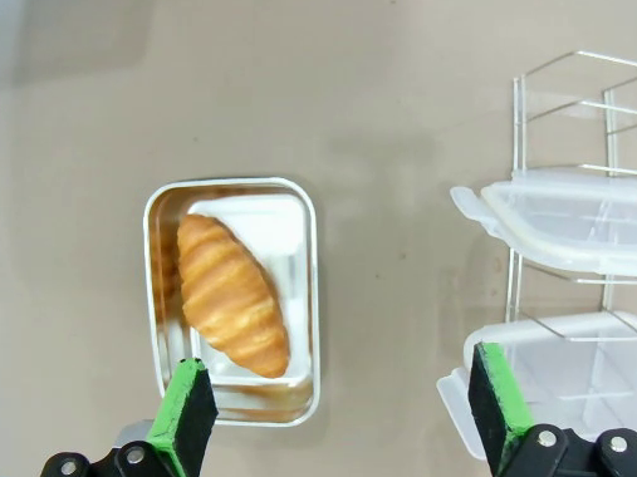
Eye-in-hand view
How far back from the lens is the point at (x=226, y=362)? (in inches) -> 14.9 inches or so.
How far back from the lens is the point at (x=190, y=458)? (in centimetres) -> 10.4 centimetres, roughly.
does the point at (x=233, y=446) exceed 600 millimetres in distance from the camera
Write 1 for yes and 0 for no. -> 0
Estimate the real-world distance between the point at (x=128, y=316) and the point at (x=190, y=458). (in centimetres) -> Somewhere around 31.7 centimetres.
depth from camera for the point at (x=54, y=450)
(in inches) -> Roughly 16.5 inches.
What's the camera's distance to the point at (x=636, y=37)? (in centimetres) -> 31.7 centimetres.
